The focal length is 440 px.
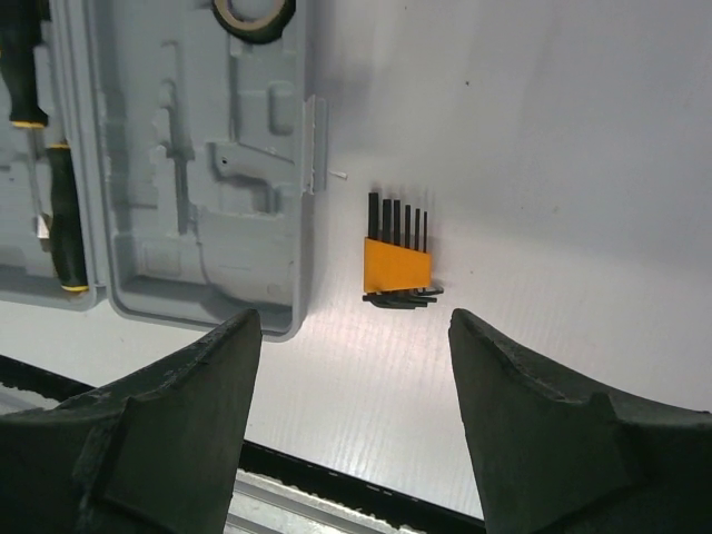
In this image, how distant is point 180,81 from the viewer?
0.225 m

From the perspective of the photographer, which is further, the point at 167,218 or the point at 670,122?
the point at 167,218

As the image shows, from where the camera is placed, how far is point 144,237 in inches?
10.00

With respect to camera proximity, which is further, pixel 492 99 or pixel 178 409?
pixel 492 99

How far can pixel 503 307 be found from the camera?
218mm

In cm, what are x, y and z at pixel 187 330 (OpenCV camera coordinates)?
(-10.8, 4.0, 27.2)

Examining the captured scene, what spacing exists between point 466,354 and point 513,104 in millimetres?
128

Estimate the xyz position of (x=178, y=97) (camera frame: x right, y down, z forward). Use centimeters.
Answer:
(-9.5, -8.9, 22.7)

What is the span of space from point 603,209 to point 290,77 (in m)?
0.159

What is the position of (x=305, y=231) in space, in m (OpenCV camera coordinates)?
(-0.028, -0.018, 0.226)

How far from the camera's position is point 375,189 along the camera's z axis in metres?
0.221

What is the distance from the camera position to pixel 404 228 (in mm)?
220

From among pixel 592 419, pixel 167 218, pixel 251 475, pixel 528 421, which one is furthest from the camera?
pixel 251 475

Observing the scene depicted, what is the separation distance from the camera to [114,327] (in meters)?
0.287

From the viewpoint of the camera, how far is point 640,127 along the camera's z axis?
0.186 m

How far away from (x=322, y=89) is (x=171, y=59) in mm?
83

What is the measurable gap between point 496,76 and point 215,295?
7.34 inches

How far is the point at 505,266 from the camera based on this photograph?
0.214 m

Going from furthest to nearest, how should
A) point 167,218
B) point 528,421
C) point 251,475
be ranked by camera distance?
point 251,475, point 167,218, point 528,421

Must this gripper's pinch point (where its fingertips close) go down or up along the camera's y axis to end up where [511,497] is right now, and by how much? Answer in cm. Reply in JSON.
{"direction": "down", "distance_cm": 3.2}

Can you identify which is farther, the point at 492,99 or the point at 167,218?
the point at 167,218

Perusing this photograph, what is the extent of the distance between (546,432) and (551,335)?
15.5cm

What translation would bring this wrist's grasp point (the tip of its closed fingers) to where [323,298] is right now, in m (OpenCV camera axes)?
(-0.018, 0.001, 0.093)

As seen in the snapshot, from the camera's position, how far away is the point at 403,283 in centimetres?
21.7

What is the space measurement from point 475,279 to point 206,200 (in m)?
0.146

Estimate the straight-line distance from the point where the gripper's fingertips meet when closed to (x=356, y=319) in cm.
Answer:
9.2

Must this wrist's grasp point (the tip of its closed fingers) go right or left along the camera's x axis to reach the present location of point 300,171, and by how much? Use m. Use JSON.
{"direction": "left", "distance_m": 0.027}
